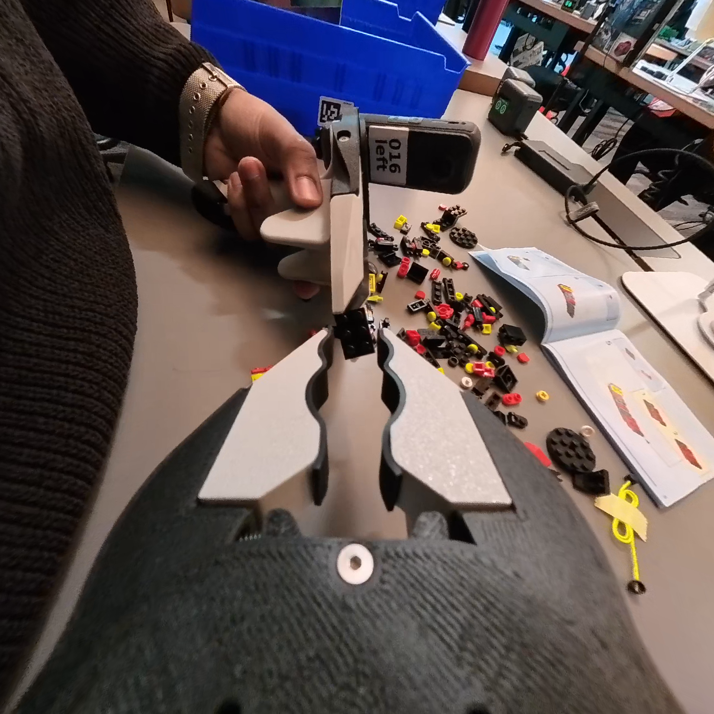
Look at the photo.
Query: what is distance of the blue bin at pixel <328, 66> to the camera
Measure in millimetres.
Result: 314 mm
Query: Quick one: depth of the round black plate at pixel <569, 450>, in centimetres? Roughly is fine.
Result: 20 cm
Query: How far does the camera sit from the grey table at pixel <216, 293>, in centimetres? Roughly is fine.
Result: 22 cm
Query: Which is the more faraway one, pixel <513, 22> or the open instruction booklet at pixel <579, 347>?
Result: pixel <513, 22>
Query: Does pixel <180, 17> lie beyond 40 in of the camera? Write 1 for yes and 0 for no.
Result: 0
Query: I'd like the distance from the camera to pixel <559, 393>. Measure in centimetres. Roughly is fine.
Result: 24 cm
